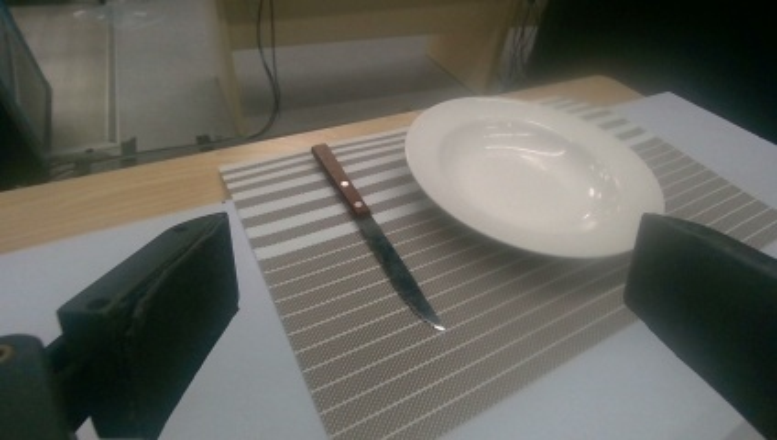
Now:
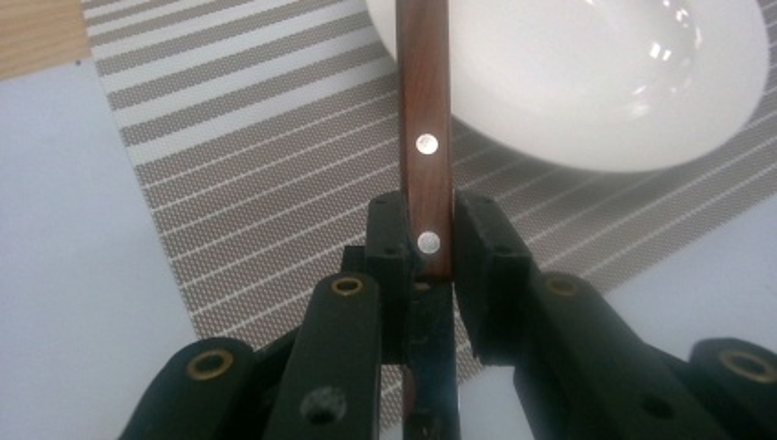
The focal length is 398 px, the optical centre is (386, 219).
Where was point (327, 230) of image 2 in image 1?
[388, 301]
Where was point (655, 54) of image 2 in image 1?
[592, 195]
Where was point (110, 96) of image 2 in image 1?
[243, 220]
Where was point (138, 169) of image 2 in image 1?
[260, 262]
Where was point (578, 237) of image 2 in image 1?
[563, 308]
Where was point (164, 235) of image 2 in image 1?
[278, 302]
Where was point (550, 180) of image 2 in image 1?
[538, 272]
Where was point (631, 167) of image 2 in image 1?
[586, 254]
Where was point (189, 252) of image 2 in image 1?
[295, 313]
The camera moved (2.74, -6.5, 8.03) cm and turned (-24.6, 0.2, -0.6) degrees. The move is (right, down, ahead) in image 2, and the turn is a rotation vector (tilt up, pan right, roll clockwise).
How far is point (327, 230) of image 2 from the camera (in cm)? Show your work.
Match in image 1: (388, 301)
Lens distortion: small
Corrected for the turn = (388, 301) rotated by (24.6, -0.2, 0.6) degrees = (387, 127)
Parallax in y = 127 − 230 = -103 px
Pixels from centre = 127 − 219 = -92 px
Depth = (focal length × move down − pixels from centre × move ahead) ÷ parallax = (398 × (-6.5) − (-92) × 8.03) ÷ (-103) = (-2587 − (-738.76)) ÷ (-103) = -1848.24 ÷ (-103) = 17.9 cm
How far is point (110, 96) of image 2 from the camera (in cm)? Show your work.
Match in image 1: (243, 220)
Lens distortion: small
Corrected for the turn = (243, 220) rotated by (24.6, -0.2, 0.6) degrees = (228, 36)
Parallax in x = 228 − 110 = 118 px
Pixels from centre = 228 − 386 = -158 px
Depth = (focal length × move right − pixels from centre × move ahead) ÷ parallax = (398 × 2.74 − (-158) × 8.03) ÷ 118 = (1090.52 − (-1268.74)) ÷ 118 = 2359.26 ÷ 118 = 20.0 cm
